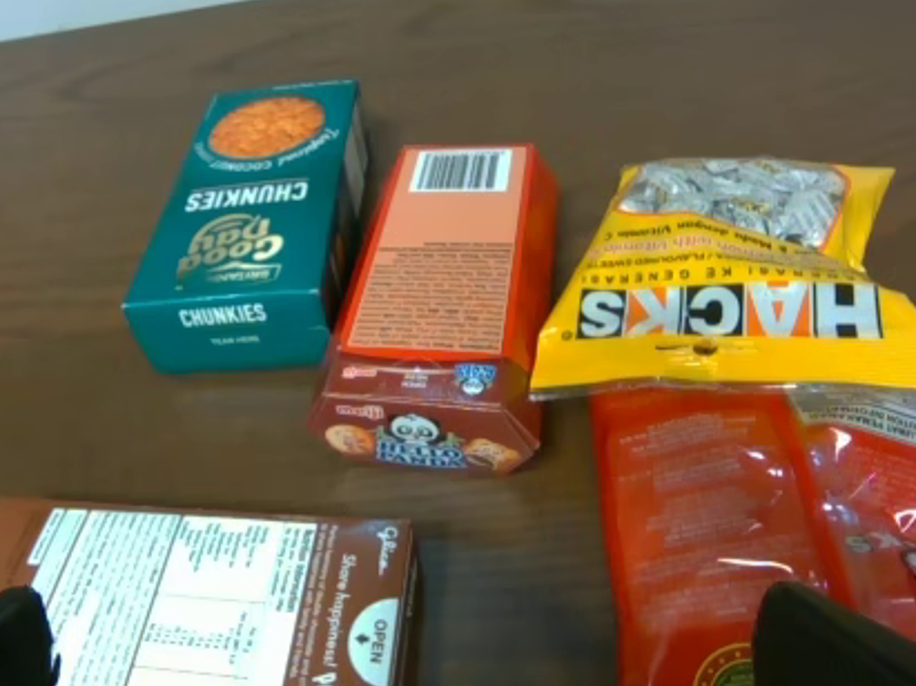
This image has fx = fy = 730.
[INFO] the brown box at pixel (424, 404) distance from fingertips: 14 centimeters
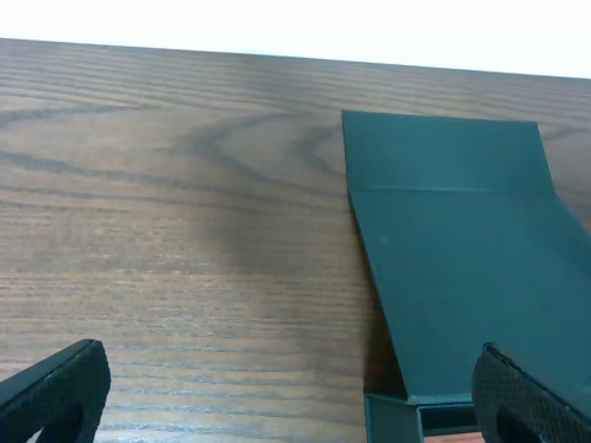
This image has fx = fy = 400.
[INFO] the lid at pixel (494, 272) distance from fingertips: 25 centimeters
